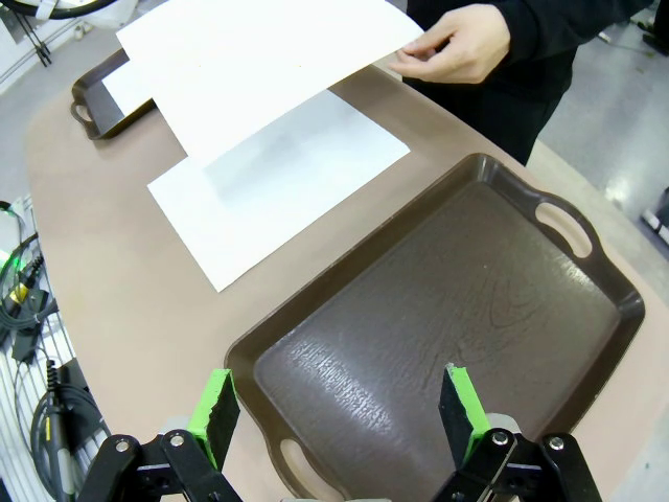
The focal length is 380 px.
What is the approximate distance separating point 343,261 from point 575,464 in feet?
1.081

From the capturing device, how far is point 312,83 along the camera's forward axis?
354 millimetres

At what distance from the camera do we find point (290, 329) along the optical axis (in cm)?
39.3

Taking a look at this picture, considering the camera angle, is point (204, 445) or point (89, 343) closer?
point (204, 445)

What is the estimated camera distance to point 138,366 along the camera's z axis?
0.414 metres

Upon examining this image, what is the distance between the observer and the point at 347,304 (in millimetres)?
392

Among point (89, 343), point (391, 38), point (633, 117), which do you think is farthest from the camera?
point (633, 117)

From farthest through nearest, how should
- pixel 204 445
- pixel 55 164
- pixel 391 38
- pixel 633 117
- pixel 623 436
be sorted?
1. pixel 633 117
2. pixel 55 164
3. pixel 391 38
4. pixel 623 436
5. pixel 204 445

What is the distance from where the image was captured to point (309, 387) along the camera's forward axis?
1.195 feet

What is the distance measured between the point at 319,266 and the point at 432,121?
0.254 meters

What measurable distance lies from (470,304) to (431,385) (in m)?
0.091

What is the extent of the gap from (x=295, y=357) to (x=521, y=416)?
23.2cm

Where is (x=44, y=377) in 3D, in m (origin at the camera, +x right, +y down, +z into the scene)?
(-0.467, 0.186, 0.485)

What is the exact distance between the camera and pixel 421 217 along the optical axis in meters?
0.412

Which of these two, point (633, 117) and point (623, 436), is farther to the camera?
point (633, 117)

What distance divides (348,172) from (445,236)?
149mm

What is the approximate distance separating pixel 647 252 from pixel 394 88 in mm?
1375

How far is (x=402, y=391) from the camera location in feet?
1.126

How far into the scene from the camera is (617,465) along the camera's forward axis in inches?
10.28

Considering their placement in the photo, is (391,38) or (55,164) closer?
(391,38)

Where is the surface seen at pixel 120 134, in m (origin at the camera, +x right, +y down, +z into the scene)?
(-0.377, -0.236, 0.598)

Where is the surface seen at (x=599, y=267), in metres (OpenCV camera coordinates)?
(0.300, 0.004, 0.347)

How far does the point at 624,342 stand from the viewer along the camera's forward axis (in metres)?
0.309
